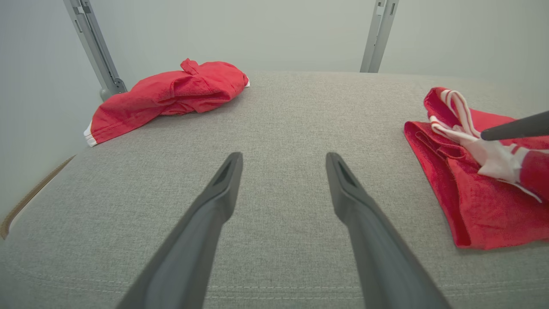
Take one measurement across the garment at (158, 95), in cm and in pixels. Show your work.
Actual size ≈ 23.5 cm
Endpoints: (92, 116), (240, 71)
Size in the image = √((240 − 92)² + (116 − 71)²) = 155 px
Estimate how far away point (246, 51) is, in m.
0.783
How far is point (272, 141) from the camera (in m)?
0.282
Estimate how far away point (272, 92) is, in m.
0.396
